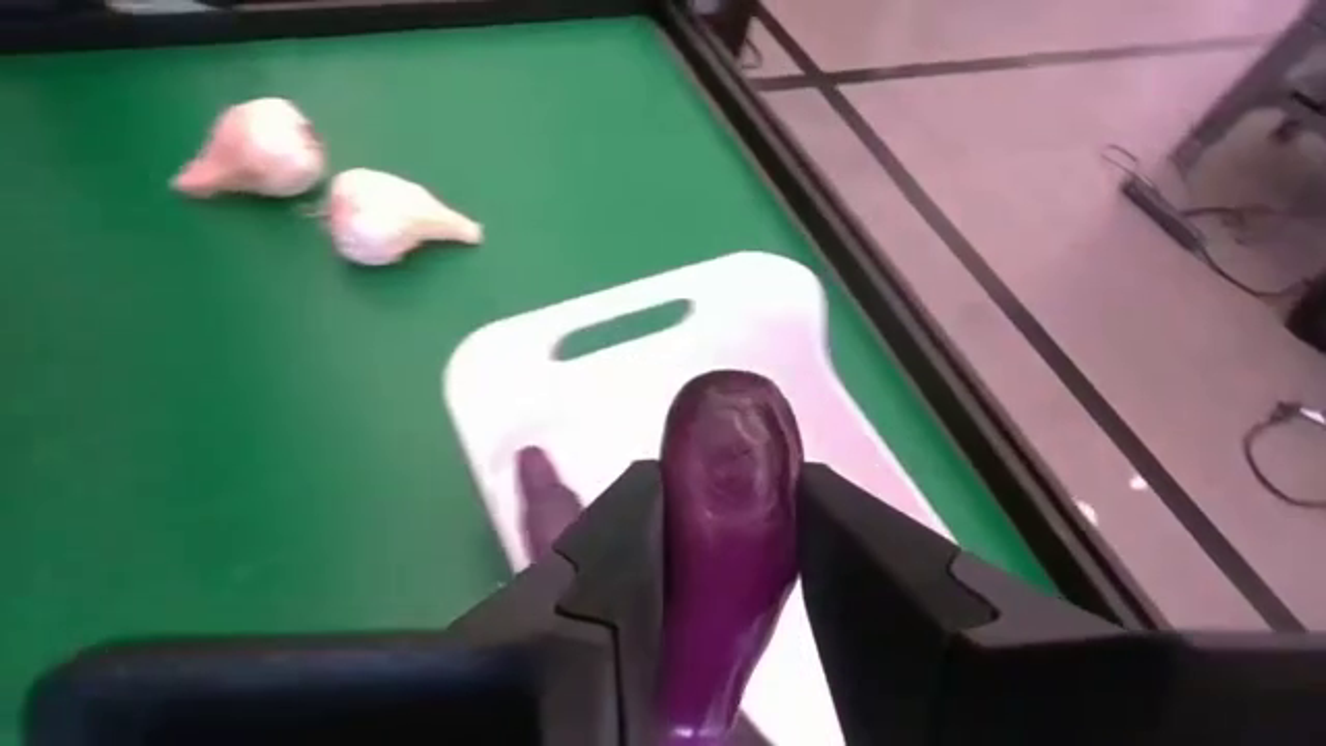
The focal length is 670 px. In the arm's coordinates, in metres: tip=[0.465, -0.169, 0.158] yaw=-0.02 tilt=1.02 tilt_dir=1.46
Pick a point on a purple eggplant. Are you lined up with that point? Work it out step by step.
Purple eggplant: pixel (726, 529)
Going straight down, the gripper lands at: (728, 490)
Offset right in the picture ≈ -0.002 m
Offset up in the picture ≈ -0.010 m
Picture right, in the arm's axes = (cos(yaw), sin(yaw)) = (cos(-0.02), sin(-0.02)) = (1.000, -0.020)
Picture up, in the arm's axes = (-sin(yaw), cos(yaw)) = (0.020, 1.000)
Move = offset right · picture right + offset up · picture up = -0.002 · (1.000, -0.020) + (-0.010) · (0.020, 1.000) = (-0.002, -0.010) m
Goal = tip + move = (0.465, -0.169) + (-0.002, -0.010) = (0.463, -0.179) m
Length of the move = √((-0.002)² + (-0.010)²) = 0.010 m
Lined up (within 0.02 m)? 0.010 < 0.02, so yes
